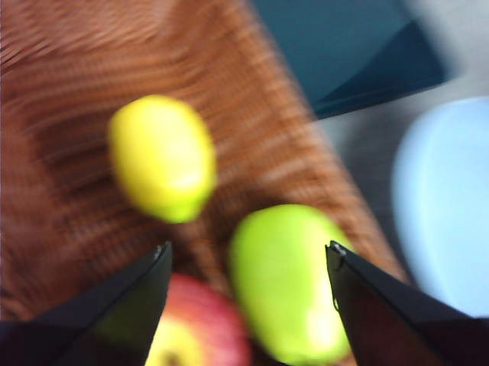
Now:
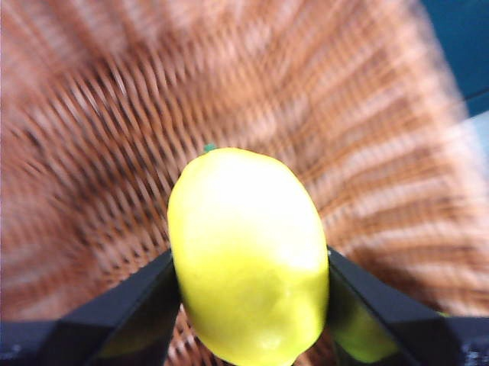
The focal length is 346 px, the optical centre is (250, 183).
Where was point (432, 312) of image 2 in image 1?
on the gripper
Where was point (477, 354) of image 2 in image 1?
on the gripper
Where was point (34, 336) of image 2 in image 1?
on the gripper
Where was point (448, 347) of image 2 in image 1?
on the gripper
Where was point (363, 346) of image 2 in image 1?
on the gripper
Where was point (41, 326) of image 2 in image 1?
on the gripper
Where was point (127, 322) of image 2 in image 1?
on the gripper
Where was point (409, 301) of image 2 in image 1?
on the gripper
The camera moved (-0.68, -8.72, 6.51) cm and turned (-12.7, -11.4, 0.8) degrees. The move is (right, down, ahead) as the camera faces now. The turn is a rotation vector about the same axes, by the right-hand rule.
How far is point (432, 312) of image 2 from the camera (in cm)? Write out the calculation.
Match in image 1: it moves with the camera, so can't triangulate
Depth ≈ 8.2 cm
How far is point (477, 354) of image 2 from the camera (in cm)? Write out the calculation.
Match in image 1: it moves with the camera, so can't triangulate
Depth ≈ 5.3 cm
